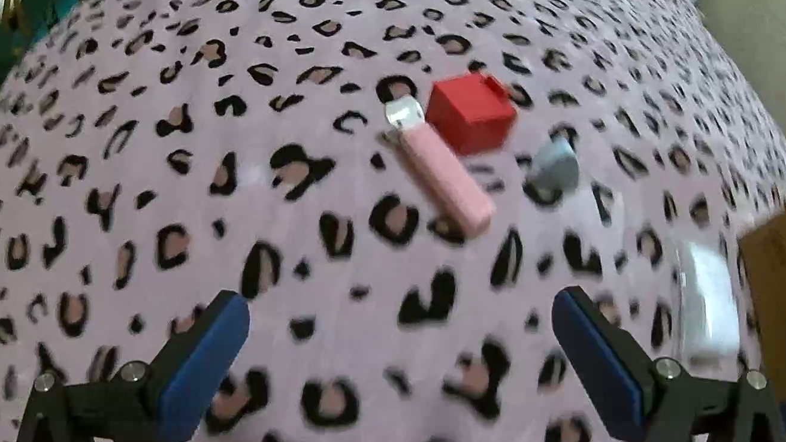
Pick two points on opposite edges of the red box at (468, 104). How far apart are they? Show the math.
Real size ≈ 6.2 cm
Opposite edges: (459, 75), (483, 153)
Size in pixels = √((483 − 459)² + (153 − 75)²) = 82 px
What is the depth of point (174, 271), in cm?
20.0
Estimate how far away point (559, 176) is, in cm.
25.5
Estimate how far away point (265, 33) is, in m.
0.326
